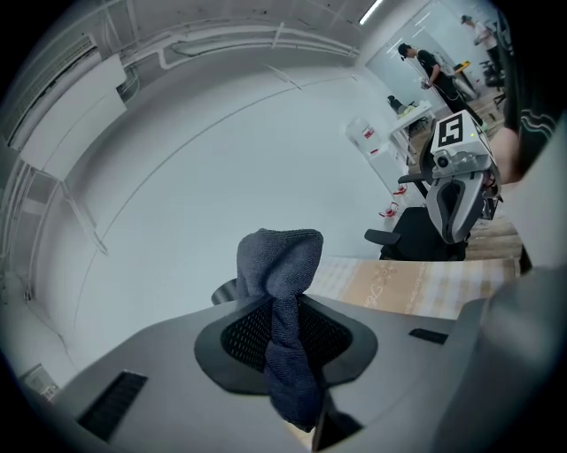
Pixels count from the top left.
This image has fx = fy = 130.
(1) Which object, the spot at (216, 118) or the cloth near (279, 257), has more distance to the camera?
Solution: The spot at (216, 118) sits farther back.
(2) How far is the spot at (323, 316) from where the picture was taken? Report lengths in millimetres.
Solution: Maybe 71 mm.
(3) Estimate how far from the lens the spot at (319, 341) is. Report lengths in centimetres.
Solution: The spot at (319, 341) sits about 7.3 cm away.
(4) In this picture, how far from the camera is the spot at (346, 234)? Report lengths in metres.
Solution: 1.138 m from the camera.
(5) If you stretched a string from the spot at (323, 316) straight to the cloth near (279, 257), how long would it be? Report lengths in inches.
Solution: Roughly 2.0 in.
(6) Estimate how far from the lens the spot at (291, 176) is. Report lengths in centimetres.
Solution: Around 104.8 cm.
